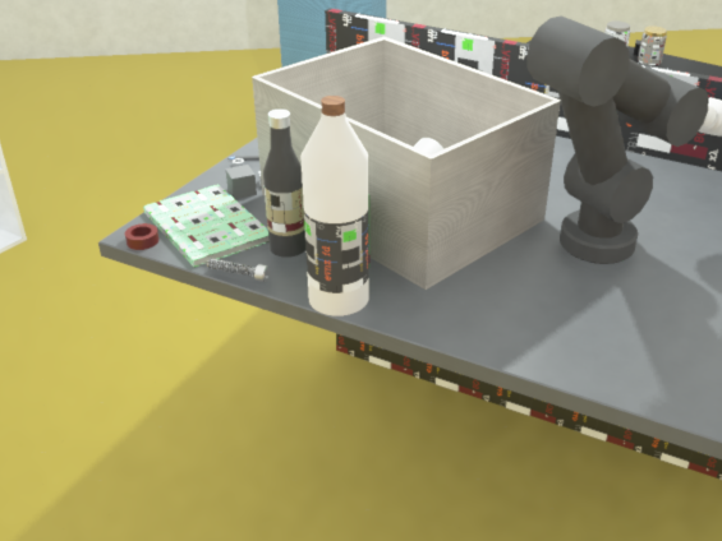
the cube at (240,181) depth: 1.45 m
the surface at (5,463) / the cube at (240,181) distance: 1.05 m
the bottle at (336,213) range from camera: 1.09 m
